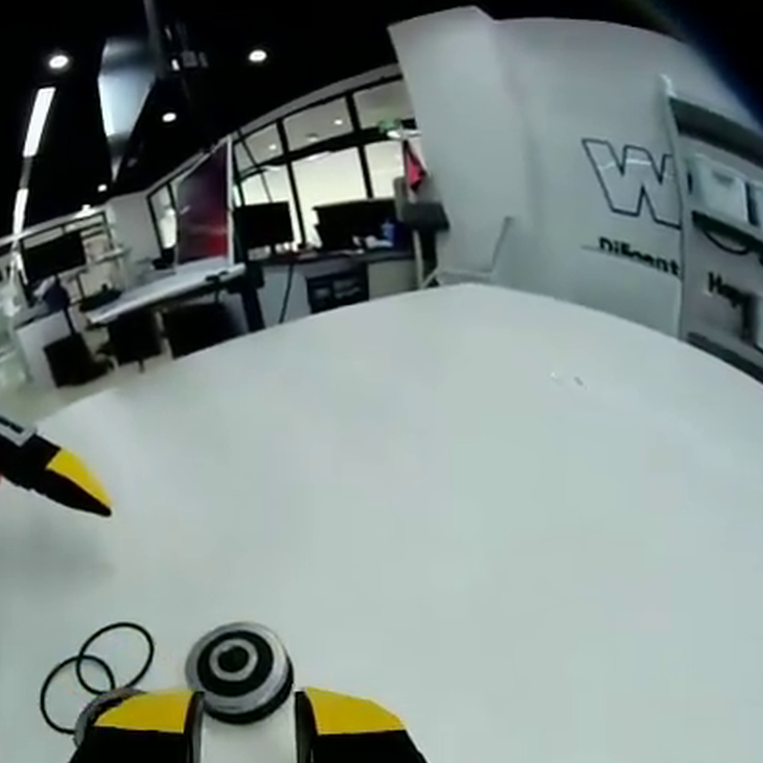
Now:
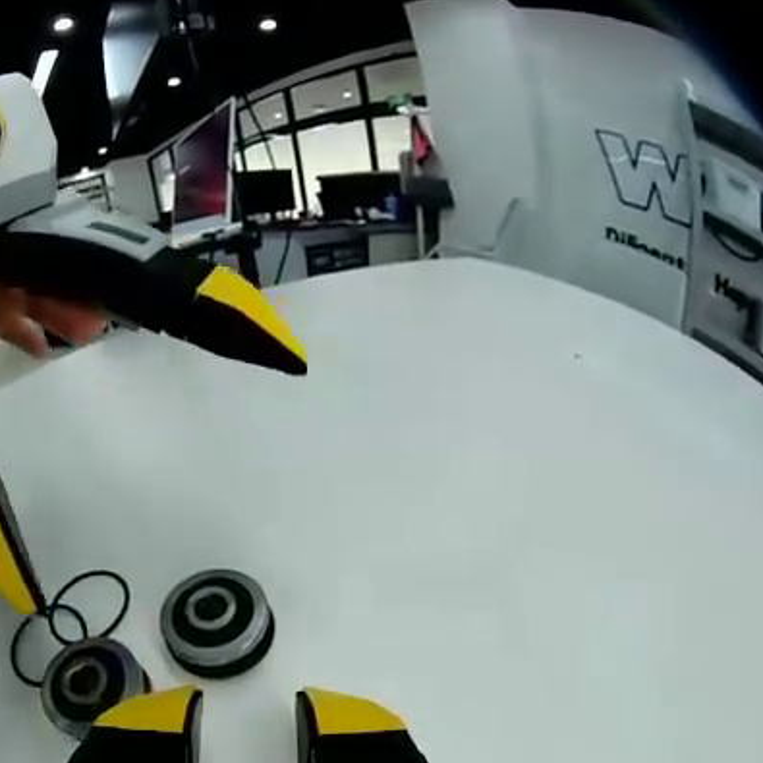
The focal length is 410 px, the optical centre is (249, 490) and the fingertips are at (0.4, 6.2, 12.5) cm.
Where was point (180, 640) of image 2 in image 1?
[205, 690]
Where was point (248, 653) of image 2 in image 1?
[269, 701]
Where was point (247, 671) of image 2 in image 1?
[268, 715]
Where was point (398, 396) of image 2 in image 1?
[399, 437]
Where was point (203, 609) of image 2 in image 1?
[226, 661]
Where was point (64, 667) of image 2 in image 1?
[96, 716]
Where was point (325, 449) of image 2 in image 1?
[329, 492]
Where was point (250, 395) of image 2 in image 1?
[255, 436]
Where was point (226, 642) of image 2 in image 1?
[249, 691]
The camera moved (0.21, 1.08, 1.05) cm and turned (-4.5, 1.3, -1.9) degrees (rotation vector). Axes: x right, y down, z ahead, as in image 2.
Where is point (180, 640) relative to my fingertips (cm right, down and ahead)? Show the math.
Same point in image 1: (205, 690)
Lens distortion: large, but it mostly cancels out here
With the camera's turn undone = (205, 690) rotated by (4.5, -1.3, 1.9) degrees = (191, 650)
Shift in x = 191 - 180 = 11 px
Pixels from centre = 191 - 249 = -58 px
Depth = (focal length × move right - pixels from centre × move ahead) / shift = (410 × 0.21 - (-58) × 1.05) / 11 = (86.1 - (-60.9)) / 11 = 147 / 11 = 13.4 cm
Right of the camera ≈ -2.4 cm
Down from the camera ≈ 5.2 cm
From the fingertips = (right, down, depth) - fingertips = (-2.4, 5.2, 13.4) - (0.4, 6.2, 12.5) = (-2.8, -1.0, 0.9) cm
Would the fingertips close on that exact spot? maybe
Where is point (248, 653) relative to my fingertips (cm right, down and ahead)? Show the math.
Same point in image 1: (269, 701)
Lens distortion: too large to triangulate
Depth ≈ 13.7 cm
Right of the camera ≈ -0.1 cm
Down from the camera ≈ 5.8 cm
From the fingertips = (right, down, depth) - fingertips = (-0.1, 5.8, 13.7) - (0.4, 6.2, 12.5) = (-0.5, -0.4, 1.2) cm
Would the fingertips close on that exact spot? maybe
